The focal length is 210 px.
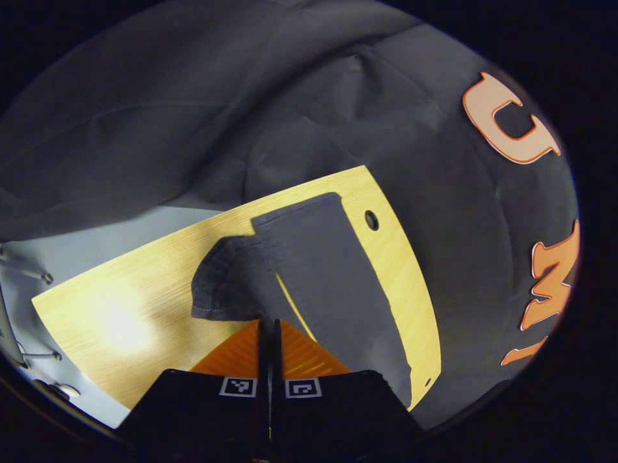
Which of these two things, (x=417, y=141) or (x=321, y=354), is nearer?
(x=321, y=354)

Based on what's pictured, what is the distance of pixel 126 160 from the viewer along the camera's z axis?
0.395 metres

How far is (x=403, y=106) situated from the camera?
46.0 centimetres

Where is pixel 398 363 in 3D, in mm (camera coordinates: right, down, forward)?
(243, 356, 374)

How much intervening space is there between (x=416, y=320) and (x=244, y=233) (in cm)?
52.7

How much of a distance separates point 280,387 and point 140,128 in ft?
2.045

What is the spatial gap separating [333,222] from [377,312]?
0.749ft

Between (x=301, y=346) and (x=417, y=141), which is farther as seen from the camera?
(x=417, y=141)

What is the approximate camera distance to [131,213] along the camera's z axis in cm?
66.4

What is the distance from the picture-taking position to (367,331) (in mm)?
350

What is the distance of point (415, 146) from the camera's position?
0.498m

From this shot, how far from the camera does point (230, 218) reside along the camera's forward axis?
0.870ft

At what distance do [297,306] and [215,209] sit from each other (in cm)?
91.0

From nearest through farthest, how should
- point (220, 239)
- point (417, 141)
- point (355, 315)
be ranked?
point (220, 239)
point (355, 315)
point (417, 141)

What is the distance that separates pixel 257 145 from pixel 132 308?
686mm

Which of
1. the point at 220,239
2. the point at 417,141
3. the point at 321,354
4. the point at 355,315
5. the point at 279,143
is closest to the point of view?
the point at 321,354

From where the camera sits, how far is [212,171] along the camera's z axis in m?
0.725

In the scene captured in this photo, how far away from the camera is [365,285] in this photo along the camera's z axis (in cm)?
38.8

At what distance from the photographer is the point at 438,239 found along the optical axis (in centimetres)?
52.0

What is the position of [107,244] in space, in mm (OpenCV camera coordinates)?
(-904, 60, 598)

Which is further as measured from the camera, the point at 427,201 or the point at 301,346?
the point at 427,201

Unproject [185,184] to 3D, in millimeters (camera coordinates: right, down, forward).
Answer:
(-505, -231, 724)

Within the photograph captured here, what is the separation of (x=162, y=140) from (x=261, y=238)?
48.7 centimetres
